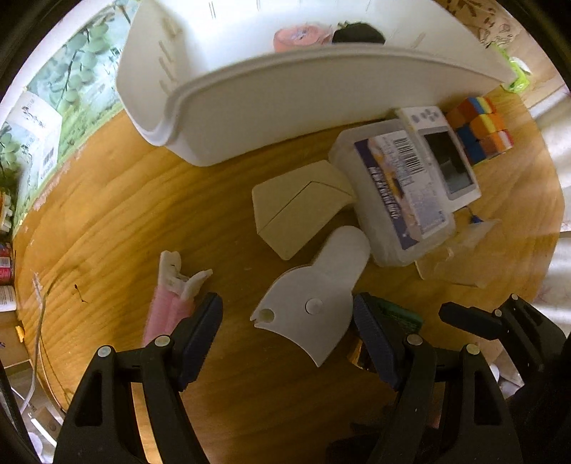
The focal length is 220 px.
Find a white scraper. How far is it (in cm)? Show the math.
Location: (313, 296)
Opposite edges: (288, 339), (360, 229)
Apparent span = sqrt((360 - 288)^2 + (339 - 229)^2) = 131 px
Real span: about 7.8 cm
Depth = focal length * real span / apparent span = 220 * 7.8 / 131 = 13.1 cm
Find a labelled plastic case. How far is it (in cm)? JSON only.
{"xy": [399, 193], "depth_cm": 11.3}
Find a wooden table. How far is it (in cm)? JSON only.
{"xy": [117, 228], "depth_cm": 13.9}
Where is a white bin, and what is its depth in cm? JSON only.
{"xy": [271, 107], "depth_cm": 9.7}
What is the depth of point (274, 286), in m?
0.121
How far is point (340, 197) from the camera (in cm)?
12.1
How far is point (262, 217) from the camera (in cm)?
12.0
